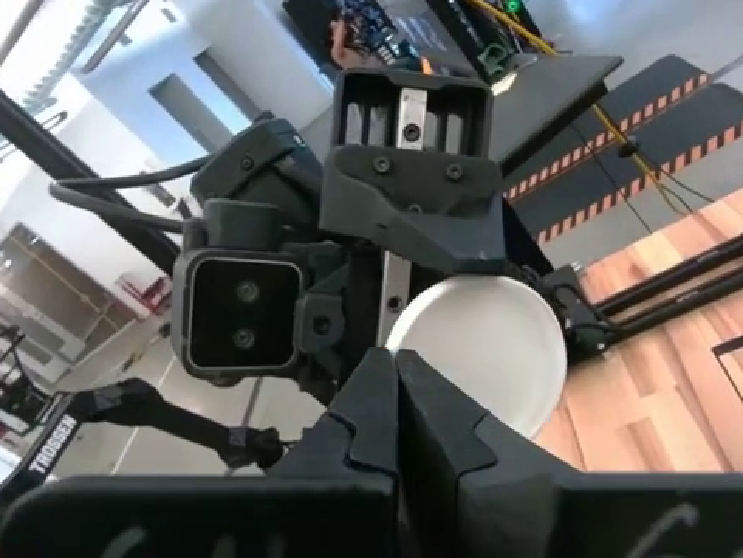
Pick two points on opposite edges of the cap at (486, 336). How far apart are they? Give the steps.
Actual span ≈ 4.0 cm
Opposite edges: (422, 295), (564, 385)
Apparent span = √((564 - 422)² + (385 - 295)²) = 168 px
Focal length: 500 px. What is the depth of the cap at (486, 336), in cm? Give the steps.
Depth = focal length × actual span / apparent span = 500 × 4.0 / 168 = 11.9 cm
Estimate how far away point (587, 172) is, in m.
2.096
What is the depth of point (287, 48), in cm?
451.0
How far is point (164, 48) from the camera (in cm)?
451.7
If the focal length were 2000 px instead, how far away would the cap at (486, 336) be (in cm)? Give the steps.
Depth = focal length × actual span / apparent span = 2000 × 4.0 / 168 = 47.6 cm
